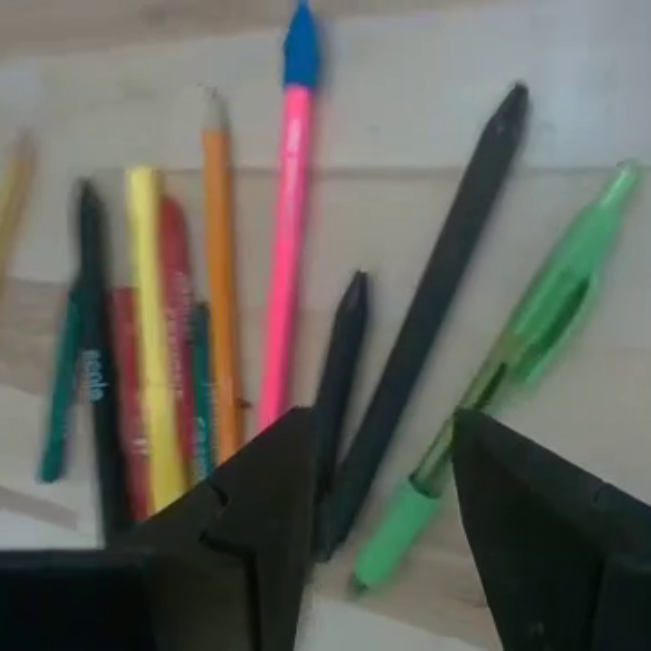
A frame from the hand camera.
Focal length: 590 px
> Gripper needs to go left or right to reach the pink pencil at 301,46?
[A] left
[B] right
[A]
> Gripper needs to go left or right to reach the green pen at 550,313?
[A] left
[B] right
[B]
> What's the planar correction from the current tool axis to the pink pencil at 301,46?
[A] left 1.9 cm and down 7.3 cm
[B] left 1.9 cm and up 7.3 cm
[B]
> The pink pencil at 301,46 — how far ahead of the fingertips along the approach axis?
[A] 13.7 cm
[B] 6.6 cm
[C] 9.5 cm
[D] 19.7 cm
[C]
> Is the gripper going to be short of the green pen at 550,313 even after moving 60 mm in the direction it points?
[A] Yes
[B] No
[B]
